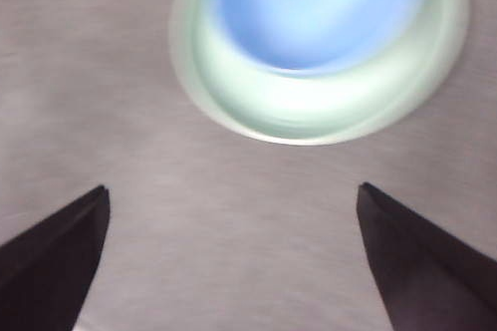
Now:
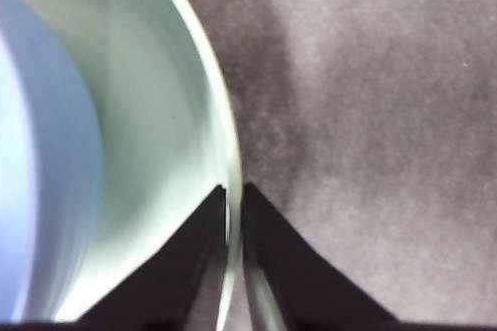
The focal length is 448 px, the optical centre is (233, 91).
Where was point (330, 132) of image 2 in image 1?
[470, 42]
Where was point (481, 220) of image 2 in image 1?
out of view
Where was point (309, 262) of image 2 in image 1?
on the gripper
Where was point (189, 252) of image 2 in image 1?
on the gripper
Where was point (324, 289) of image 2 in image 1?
on the gripper
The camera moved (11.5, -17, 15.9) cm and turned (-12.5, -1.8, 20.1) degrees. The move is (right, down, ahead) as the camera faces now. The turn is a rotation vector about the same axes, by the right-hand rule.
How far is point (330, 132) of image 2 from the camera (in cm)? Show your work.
In image 1: (470, 42)
Lens distortion: small
Without the rotation = (470, 42) rotated by (12.5, 1.8, -20.1) degrees = (454, -151)
Shift in y = -151 - 132 = -283 px
Pixels from centre = -151 - 91 = -242 px
Depth = (focal length · move down - pixels from centre · move ahead) / shift = (448 · (-17) - (-242) · 15.9) / (-283) = (-7616 - (-3847.8)) / (-283) = -3768.2 / (-283) = 13.3 cm
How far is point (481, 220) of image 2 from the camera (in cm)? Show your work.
In image 1: out of view, so can't triangulate
Depth by eye ≈ 12.2 cm
